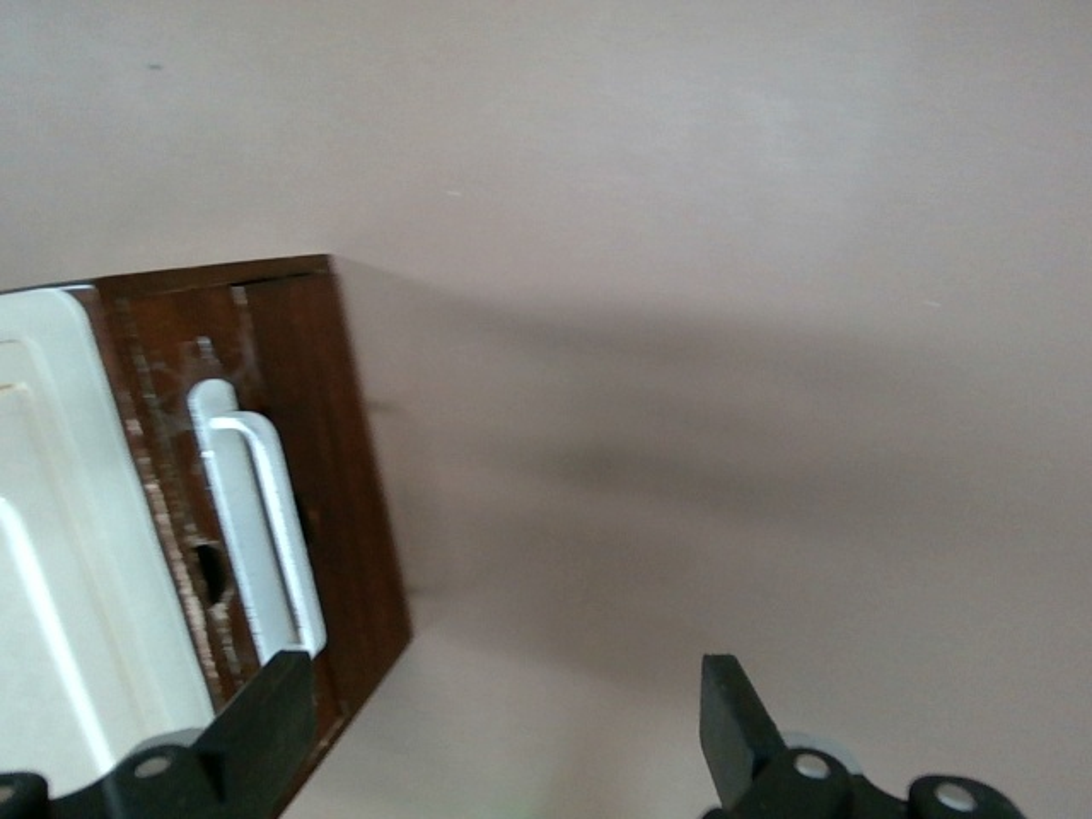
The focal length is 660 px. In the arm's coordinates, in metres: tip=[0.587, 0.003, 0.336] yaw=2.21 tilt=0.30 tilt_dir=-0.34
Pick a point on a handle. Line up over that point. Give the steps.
Handle: pixel (255, 519)
Going straight down, the gripper lands at: (649, 342)
Gap right in the image ~ -0.223 m
Gap up in the image ~ -0.089 m
Image right, in the arm's axes = (cos(yaw), sin(yaw)) = (cos(2.21), sin(2.21)) = (-0.597, 0.803)
Image up, in the arm's axes = (-sin(yaw), cos(yaw)) = (-0.803, -0.597)
Move = gap right * image right + gap up * image up = -0.223 * (-0.597, 0.803) + (-0.089) * (-0.803, -0.597) = (0.205, -0.126) m
New position = tip + move = (0.587, 0.003) + (0.205, -0.126) = (0.792, -0.123) m
Length of the move = sqrt(0.205**2 + (-0.126)**2) = 0.241 m
Lined up before the move (within 0.02 m)? 0.241 >= 0.02, so no
